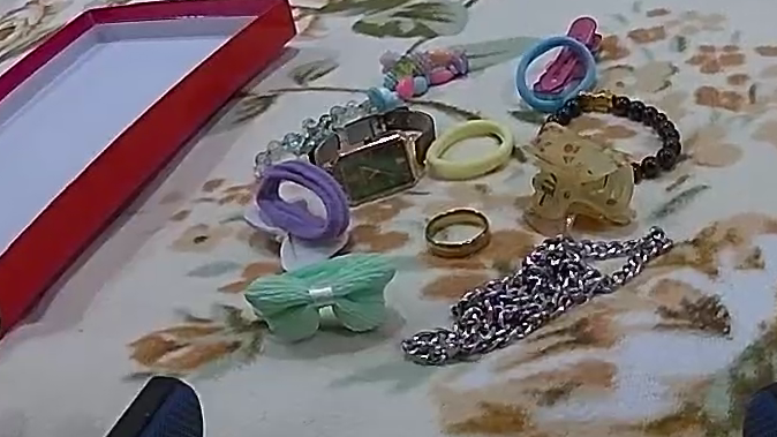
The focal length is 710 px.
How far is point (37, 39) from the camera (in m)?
0.613
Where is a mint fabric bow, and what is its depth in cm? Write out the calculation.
Position in the image: (322, 298)
Endpoints: (250, 306), (386, 291)
Apparent size = √((386 - 250)² + (306 - 291)²) = 137 px
True size ≈ 4.6 cm
Distance = focal length · true size / apparent size = 710 · 4.6 / 137 = 23.8 cm
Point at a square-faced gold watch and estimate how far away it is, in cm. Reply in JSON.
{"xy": [379, 163], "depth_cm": 29.4}
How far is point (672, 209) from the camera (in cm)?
24.6
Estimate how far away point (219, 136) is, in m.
0.367
